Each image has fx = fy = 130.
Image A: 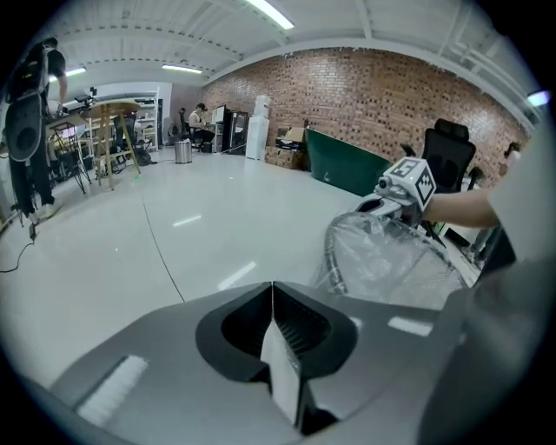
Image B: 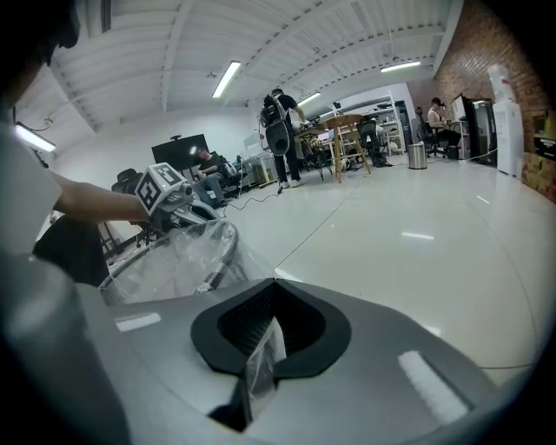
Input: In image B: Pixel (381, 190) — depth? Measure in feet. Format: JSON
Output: {"estimate_ft": 2.7}
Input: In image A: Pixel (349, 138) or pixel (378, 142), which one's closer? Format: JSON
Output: {"estimate": "pixel (378, 142)"}
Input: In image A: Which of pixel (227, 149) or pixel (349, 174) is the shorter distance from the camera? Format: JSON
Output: {"estimate": "pixel (349, 174)"}
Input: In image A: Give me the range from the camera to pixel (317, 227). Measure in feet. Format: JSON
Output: {"estimate_ft": 2.1}
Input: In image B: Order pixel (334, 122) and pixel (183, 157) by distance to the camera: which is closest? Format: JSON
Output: {"estimate": "pixel (334, 122)"}
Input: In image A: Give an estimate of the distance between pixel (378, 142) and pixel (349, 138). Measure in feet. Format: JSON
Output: {"estimate_ft": 1.5}
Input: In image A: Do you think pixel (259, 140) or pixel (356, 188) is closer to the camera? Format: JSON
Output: {"estimate": "pixel (356, 188)"}
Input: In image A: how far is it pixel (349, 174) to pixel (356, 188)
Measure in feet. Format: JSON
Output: {"estimate_ft": 0.7}
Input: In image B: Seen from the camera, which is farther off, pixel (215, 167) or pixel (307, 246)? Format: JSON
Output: {"estimate": "pixel (215, 167)"}
